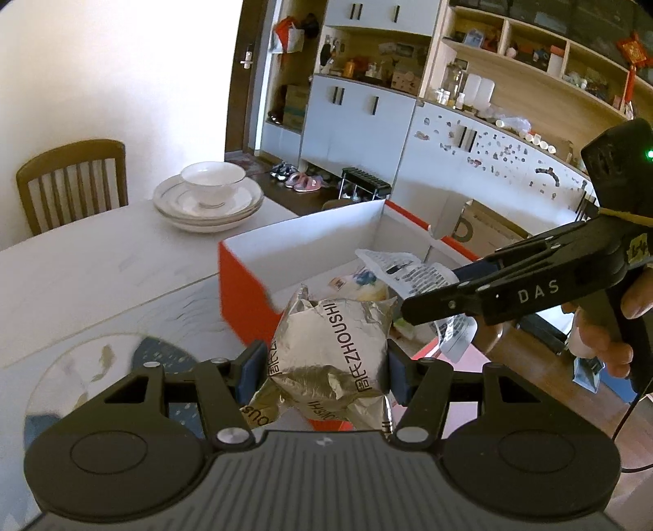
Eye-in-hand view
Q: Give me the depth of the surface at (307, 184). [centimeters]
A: 251.9 centimeters.
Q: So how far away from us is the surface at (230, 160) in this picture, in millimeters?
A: 2799 millimeters.
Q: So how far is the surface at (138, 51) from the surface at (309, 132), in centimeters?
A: 186.0 centimeters.
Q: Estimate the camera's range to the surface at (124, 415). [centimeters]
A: 6.0 centimeters.
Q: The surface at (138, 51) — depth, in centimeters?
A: 73.7 centimeters.
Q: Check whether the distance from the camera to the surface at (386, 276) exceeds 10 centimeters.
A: Yep.
